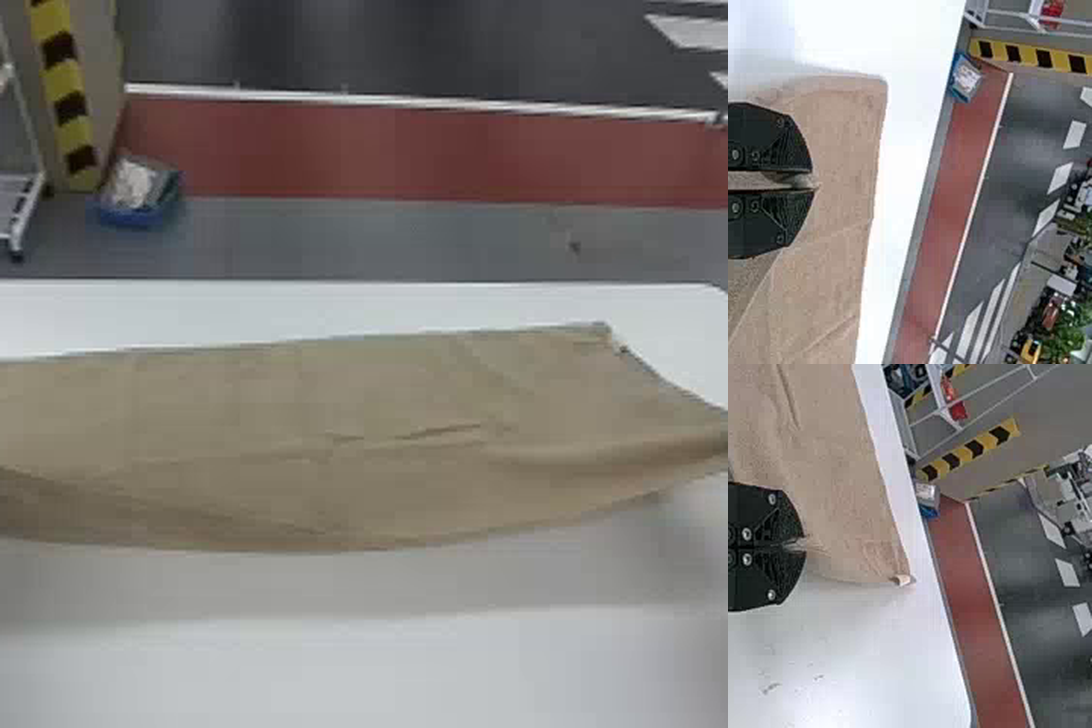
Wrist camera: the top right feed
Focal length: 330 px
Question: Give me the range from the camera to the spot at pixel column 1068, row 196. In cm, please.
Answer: Somewhere near 873.2 cm.

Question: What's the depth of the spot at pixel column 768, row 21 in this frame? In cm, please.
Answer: I'd say 29.0 cm.

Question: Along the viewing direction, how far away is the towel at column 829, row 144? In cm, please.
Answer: The depth is 38.4 cm.

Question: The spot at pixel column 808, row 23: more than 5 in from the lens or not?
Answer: Yes.

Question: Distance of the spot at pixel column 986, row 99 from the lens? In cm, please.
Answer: Looks like 264.3 cm.

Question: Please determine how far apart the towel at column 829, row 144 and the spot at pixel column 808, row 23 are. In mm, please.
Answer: My estimate is 128 mm.

